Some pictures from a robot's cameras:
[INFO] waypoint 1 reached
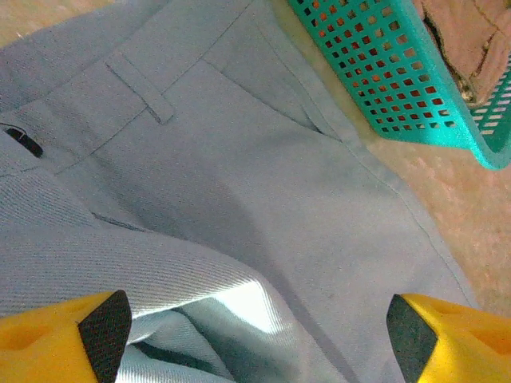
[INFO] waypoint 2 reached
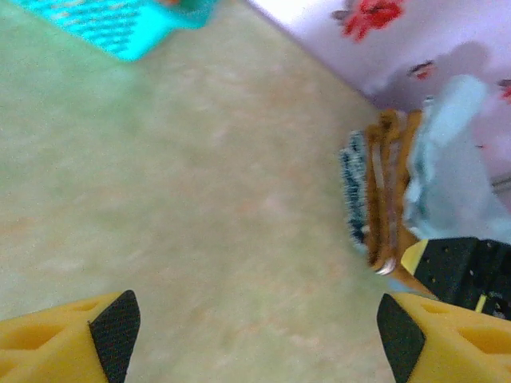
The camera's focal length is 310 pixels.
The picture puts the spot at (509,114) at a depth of 24 in.
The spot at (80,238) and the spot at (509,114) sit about 30 in from each other.
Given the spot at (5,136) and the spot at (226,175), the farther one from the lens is the spot at (226,175).
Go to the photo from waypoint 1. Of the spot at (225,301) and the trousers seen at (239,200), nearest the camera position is the spot at (225,301).
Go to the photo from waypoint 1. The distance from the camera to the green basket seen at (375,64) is 10 in.
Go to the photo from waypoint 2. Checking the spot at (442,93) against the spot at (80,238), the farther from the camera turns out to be the spot at (442,93).
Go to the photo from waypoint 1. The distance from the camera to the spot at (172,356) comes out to 8 in.
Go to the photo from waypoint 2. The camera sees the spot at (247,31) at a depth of 18 in.
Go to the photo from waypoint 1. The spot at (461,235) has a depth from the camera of 15 in.
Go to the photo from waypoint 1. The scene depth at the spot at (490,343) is 3 in.
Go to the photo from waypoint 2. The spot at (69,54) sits 11 in from the camera.
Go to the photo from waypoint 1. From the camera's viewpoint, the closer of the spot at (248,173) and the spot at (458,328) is the spot at (458,328).
